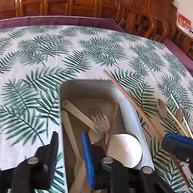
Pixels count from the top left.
Question: If I'm looking through this camera, how far away is the fork near x=99, y=122?
[A] 48 mm
[B] 445 mm
[C] 100 mm
[D] 211 mm
Answer: D

Question: Okay, the spot at x=12, y=166 versus the metal tray near x=121, y=101: which one's closer to the camera?
[A] the spot at x=12, y=166
[B] the metal tray near x=121, y=101
Answer: A

Question: In this image, is the tablecloth near x=7, y=85 over 500 mm away from the camera?
[A] Yes
[B] No
Answer: B

Question: Depth check: is the spot at x=166, y=102 in front of the spot at x=146, y=15 from the camera's point of view?
[A] Yes
[B] No
Answer: A

Question: depth of the spot at x=13, y=117
[A] 355 mm
[B] 112 mm
[C] 632 mm
[D] 200 mm
Answer: D

